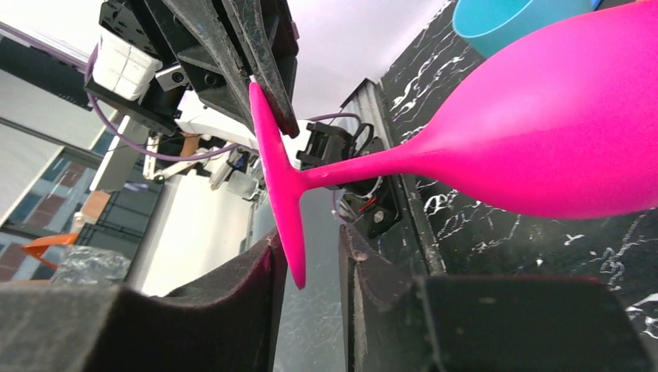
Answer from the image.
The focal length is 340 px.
Query: Identify the one closer to the camera: the surface at (399, 101) or the surface at (568, 121). Answer in JSON.
Result: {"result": "surface at (568, 121)"}
Query: Which is closer: the surface at (137, 180), the surface at (450, 34)? Answer in JSON.
Result: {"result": "surface at (450, 34)"}
Query: Taking the surface at (295, 29) as the closer one, how much farther is the surface at (446, 194)? Give it in cm. Round it. Answer in JSON.
Result: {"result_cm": 25}
Query: I'd like the distance from the camera to the surface at (562, 140). Give it in cm. Round it. Answer in JSON.
Result: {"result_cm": 10}
Query: Report the point-to-point distance between the surface at (450, 34) and the surface at (446, 194). Give it in cm. Round it. Answer in JSON.
Result: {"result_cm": 30}
Query: Taking depth into account, what's the distance between the surface at (399, 101) and the surface at (137, 180)? Give it in cm. Round it. Answer in JSON.
Result: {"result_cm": 240}
Query: Distance from the surface at (568, 121) to the surface at (295, 29)? Give it in cm. Round it. Answer in JSON.
Result: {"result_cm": 14}
